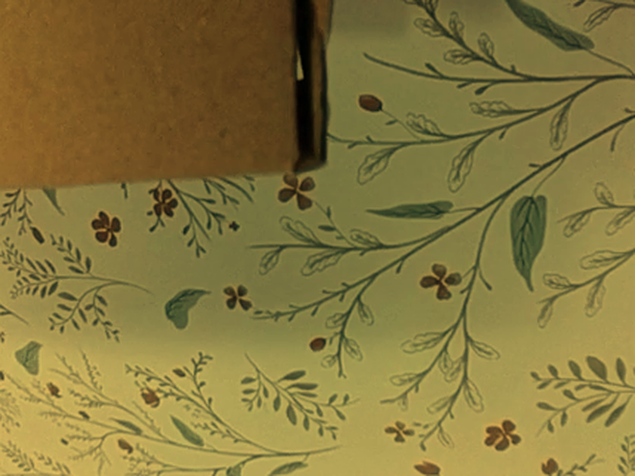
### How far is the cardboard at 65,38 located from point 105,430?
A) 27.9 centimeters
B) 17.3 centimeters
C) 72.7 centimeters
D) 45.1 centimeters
A

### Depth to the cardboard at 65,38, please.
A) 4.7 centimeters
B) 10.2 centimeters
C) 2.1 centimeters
A

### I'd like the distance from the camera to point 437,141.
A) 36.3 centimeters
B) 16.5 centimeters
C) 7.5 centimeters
B

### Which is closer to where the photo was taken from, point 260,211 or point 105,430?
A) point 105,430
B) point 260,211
B

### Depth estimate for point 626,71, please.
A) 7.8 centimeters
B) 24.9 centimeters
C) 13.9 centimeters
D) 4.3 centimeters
C

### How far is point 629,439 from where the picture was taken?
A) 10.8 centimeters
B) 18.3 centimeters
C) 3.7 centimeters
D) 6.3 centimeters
B

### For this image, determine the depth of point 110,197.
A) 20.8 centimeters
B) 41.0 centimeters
A

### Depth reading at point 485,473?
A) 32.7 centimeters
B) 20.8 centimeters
B

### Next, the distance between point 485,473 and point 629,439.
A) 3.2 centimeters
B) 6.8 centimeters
B

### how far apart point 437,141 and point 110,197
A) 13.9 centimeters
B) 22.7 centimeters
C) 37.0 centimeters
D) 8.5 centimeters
A

